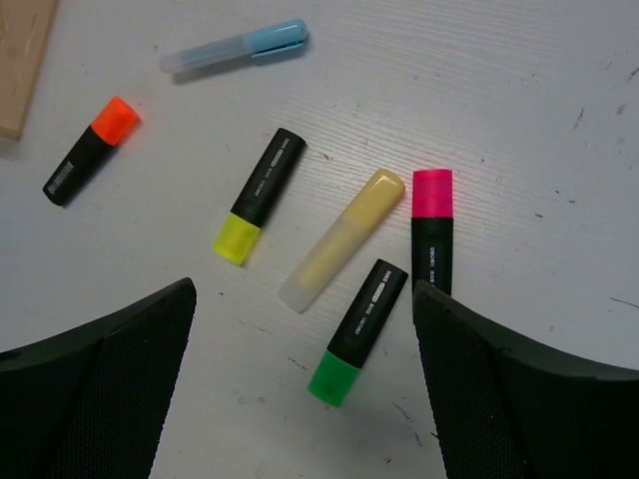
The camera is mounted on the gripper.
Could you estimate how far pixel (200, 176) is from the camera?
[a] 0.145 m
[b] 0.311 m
[b] 0.311 m
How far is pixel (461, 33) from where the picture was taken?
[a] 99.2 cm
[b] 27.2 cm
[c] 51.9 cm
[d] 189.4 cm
[b] 27.2 cm
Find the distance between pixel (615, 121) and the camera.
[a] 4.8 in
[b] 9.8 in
[b] 9.8 in
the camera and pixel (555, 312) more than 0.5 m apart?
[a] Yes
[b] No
[b] No
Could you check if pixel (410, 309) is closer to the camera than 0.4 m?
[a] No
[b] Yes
[b] Yes
